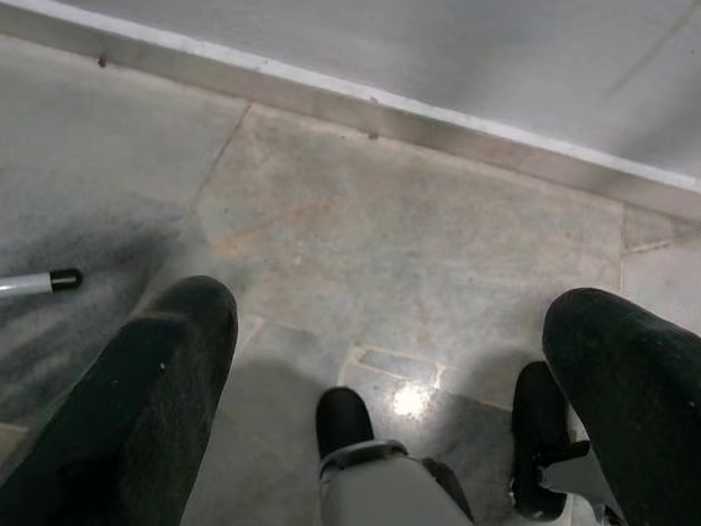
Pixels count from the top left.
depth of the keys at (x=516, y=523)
I don't see the keys anywhere in the frame.
Give me the depth of point (x=294, y=515).
Around 62.2 cm.
How far away from the viewer does point (x=606, y=319) sit?
I'd estimate 8.5 cm.
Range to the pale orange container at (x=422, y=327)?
I can't tell, because I don't see any pale orange container.
Quick one: depth of the stone floor at (x=428, y=240)?
69.7 cm, roughly.
